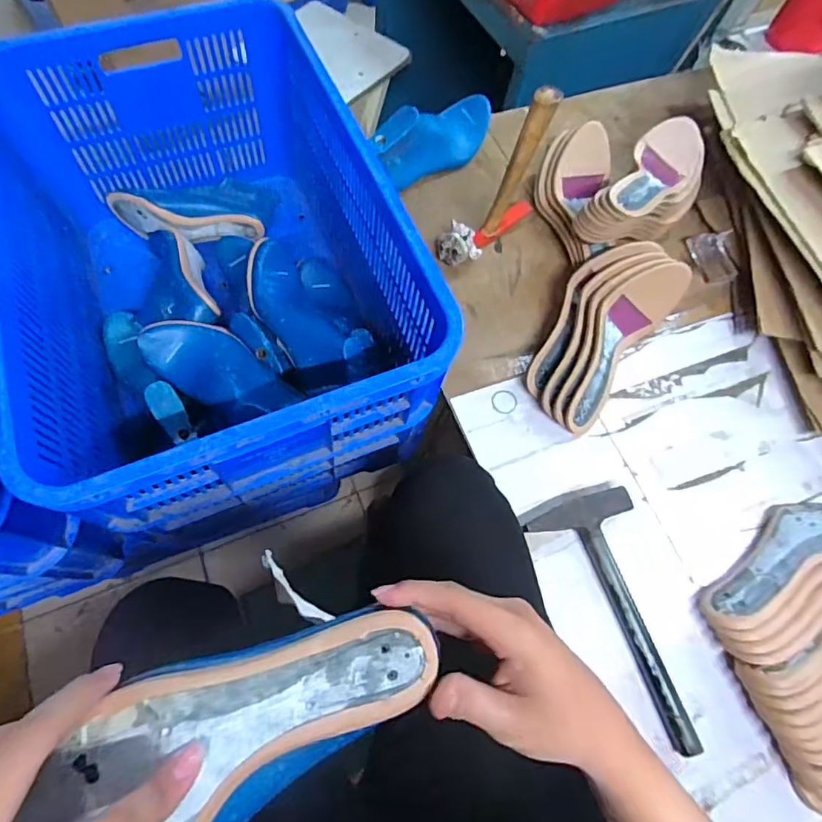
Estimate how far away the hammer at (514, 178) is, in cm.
62.7
